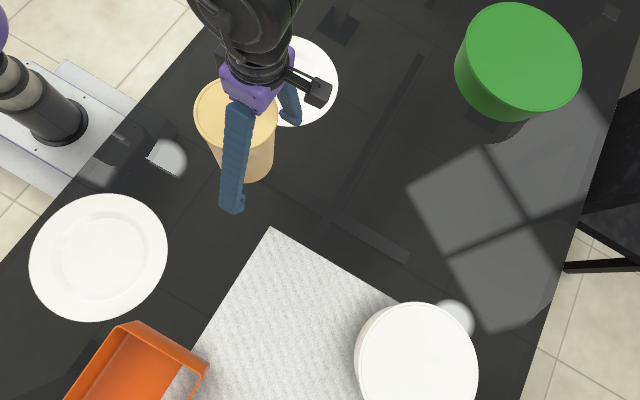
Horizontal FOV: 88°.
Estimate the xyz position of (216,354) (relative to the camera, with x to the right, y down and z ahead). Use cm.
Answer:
(-21.0, 31.4, 67.7)

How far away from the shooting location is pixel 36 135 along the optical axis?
1.215 m

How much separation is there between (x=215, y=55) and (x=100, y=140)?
1129 mm

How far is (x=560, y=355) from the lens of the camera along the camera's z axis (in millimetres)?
1541

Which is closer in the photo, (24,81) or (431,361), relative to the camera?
(431,361)

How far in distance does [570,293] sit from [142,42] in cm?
242.2

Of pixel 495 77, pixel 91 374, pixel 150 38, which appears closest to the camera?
pixel 91 374

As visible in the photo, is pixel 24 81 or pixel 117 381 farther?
pixel 24 81

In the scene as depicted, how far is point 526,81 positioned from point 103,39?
1.804m

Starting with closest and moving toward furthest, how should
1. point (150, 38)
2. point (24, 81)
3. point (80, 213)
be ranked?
point (80, 213) < point (24, 81) < point (150, 38)

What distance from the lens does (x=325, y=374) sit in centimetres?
69.6

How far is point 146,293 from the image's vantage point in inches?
26.55

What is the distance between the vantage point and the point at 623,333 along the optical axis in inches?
63.38

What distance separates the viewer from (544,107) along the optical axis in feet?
2.706

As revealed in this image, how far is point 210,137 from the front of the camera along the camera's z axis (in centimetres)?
56.3

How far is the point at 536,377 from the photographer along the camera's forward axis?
150.1 centimetres

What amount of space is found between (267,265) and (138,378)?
325 mm

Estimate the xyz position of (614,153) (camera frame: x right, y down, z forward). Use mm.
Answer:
(993, -157, 1122)

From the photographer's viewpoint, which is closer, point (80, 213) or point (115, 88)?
point (80, 213)

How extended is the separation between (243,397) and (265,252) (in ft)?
0.950

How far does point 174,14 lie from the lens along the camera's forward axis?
168.8 cm

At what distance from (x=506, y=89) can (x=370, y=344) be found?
68.5 centimetres

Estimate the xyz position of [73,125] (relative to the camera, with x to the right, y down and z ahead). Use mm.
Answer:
(-894, -270, 1207)
